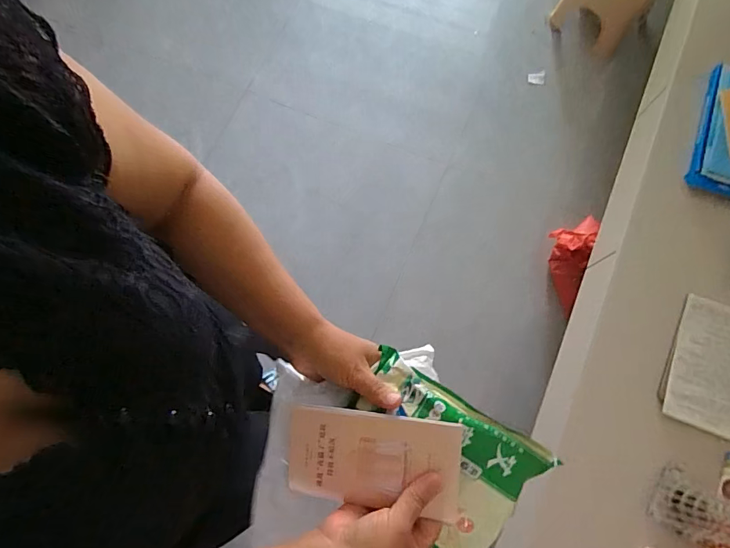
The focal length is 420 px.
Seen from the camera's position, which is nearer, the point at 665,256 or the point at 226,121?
the point at 665,256

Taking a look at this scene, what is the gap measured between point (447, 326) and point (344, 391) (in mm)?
1154

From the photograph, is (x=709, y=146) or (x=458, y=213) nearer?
(x=709, y=146)

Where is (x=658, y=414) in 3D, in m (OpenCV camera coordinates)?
(0.604, 0.288, 0.870)

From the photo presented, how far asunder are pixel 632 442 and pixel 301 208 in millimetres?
1276

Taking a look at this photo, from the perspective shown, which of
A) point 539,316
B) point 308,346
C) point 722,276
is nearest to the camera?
point 308,346

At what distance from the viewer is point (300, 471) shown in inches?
16.06

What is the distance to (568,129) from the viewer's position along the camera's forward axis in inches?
65.08

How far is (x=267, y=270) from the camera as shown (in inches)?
16.11

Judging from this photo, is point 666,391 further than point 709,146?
No

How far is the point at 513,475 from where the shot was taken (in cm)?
39.0

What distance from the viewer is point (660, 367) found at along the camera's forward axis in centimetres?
90.2

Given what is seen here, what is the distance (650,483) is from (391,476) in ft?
2.46

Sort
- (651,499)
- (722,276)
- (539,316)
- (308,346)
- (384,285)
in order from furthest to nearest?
(384,285) > (539,316) > (722,276) > (651,499) > (308,346)

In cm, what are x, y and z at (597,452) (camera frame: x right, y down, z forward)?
(50.8, 38.9, 92.3)

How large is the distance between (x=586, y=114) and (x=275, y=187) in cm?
123.9

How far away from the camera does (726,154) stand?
0.96m

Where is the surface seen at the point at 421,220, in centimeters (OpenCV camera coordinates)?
(22.1, -20.7, 165.0)

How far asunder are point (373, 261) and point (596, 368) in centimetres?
86.0

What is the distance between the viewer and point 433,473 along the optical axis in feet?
1.23

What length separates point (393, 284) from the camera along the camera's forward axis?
1.60 metres

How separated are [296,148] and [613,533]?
152.0 centimetres

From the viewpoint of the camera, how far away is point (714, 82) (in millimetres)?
1005
